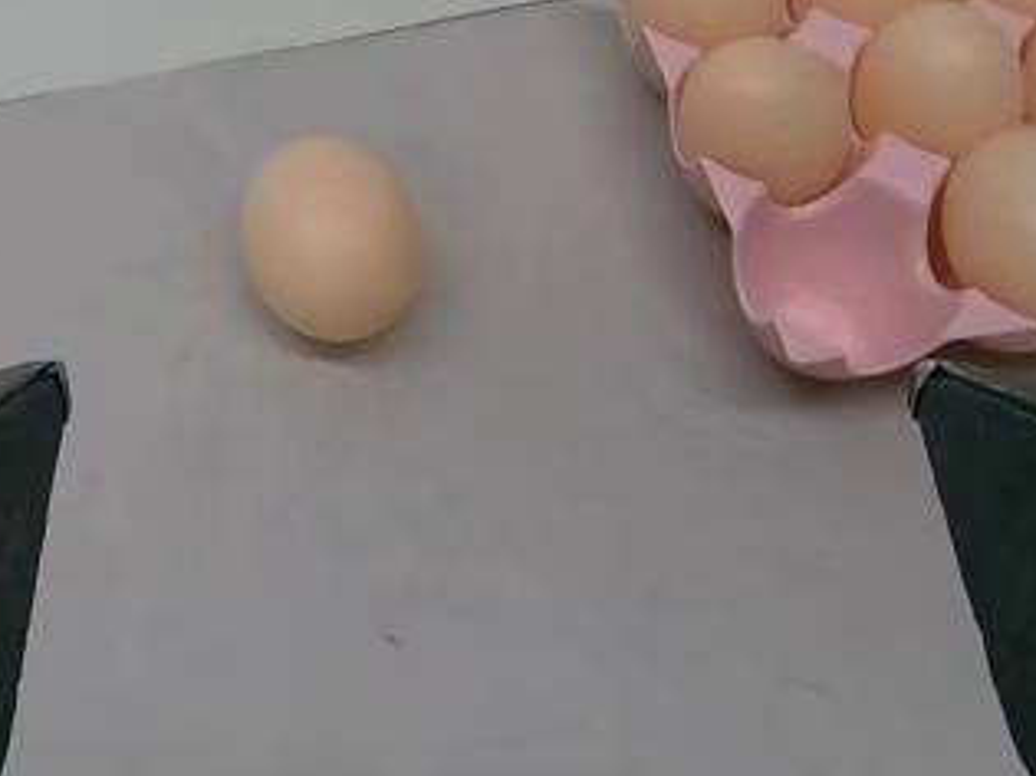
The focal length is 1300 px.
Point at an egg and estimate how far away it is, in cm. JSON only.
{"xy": [330, 238], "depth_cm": 27.5}
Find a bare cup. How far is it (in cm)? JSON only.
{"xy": [830, 287], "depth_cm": 30.1}
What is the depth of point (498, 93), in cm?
35.1
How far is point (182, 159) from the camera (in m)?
0.326
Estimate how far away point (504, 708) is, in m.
0.244
